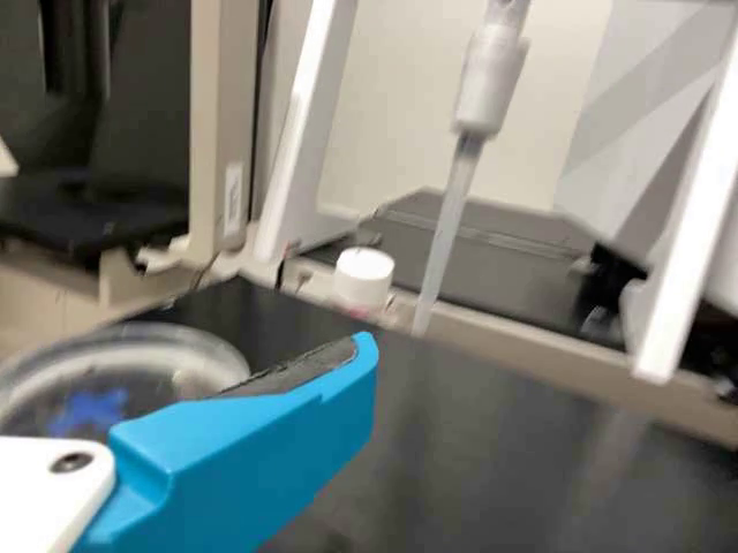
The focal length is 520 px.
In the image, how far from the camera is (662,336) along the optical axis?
30.8 cm

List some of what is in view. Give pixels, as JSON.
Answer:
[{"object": "clear round petri dish", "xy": [183, 347]}]

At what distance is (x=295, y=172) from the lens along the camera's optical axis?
0.43 metres

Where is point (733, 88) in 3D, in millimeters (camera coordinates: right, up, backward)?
(202, 104, -286)

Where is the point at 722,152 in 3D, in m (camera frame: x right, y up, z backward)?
(0.198, 0.069, -0.292)

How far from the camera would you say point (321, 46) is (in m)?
0.41

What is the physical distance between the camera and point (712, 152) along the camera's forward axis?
294mm

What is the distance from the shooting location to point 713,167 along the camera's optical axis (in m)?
0.29

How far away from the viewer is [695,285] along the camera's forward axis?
30.1 centimetres

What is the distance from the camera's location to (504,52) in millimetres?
324

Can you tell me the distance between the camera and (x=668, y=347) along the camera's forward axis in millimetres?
307
